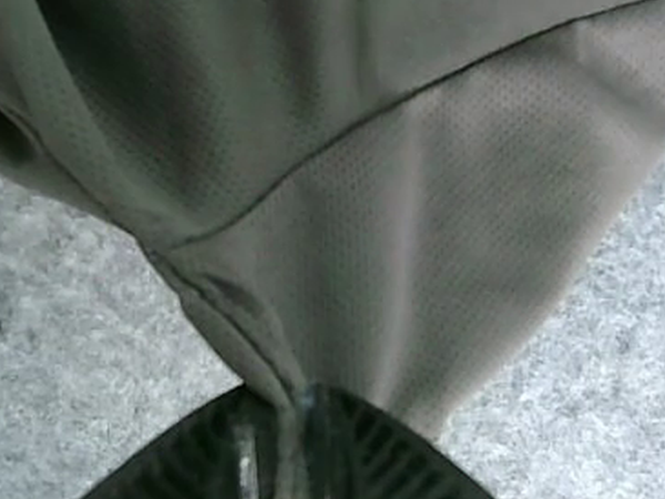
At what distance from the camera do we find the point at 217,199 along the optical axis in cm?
15.1

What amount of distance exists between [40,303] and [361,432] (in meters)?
0.098

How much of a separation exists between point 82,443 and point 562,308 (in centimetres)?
11.4

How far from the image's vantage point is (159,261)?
15.1 centimetres

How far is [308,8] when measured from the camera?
0.150m

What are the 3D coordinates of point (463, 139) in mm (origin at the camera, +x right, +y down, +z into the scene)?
(25, -21, 154)

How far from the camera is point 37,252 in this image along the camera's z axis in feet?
0.602

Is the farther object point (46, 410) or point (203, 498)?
point (46, 410)

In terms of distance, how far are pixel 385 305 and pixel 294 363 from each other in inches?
0.84

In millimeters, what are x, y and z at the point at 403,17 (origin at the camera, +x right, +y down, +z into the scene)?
(13, -43, 151)

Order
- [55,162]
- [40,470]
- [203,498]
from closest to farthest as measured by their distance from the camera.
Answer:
1. [203,498]
2. [55,162]
3. [40,470]

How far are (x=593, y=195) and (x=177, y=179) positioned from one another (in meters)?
0.077

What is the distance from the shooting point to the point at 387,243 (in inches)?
5.96

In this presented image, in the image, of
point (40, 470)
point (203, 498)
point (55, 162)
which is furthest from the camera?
point (40, 470)

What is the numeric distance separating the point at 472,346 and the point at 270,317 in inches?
1.54

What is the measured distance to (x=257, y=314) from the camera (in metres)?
0.146

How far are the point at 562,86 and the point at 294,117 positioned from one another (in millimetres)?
50

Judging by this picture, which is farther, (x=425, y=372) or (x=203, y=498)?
(x=425, y=372)

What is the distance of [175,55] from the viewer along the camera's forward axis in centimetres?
15.0

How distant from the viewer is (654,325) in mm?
186

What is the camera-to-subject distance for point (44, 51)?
14.3 cm

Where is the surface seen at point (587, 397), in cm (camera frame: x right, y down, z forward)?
(5.9, 3.4, 18.9)

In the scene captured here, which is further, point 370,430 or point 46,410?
point 46,410
